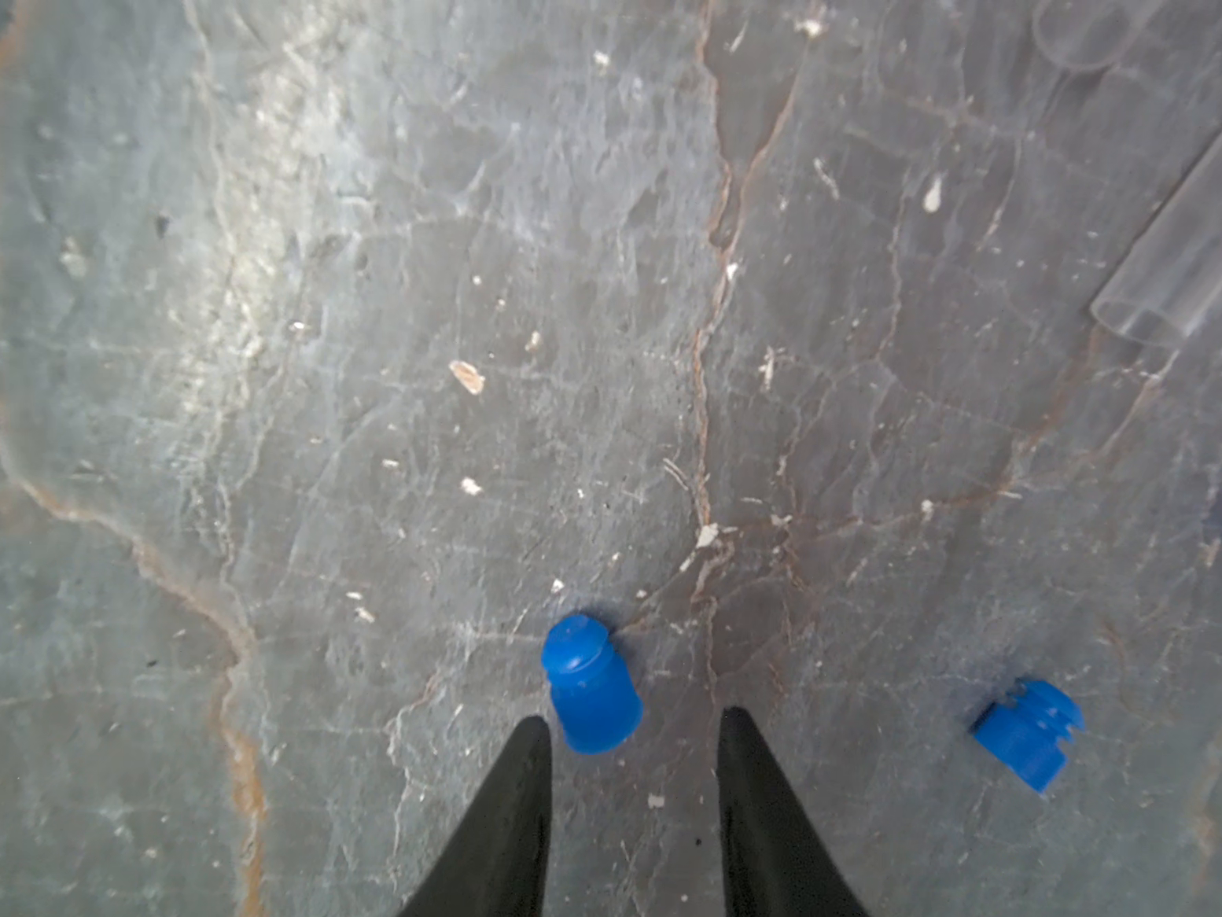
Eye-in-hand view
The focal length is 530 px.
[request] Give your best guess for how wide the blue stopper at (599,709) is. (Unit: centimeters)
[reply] 1.6 cm
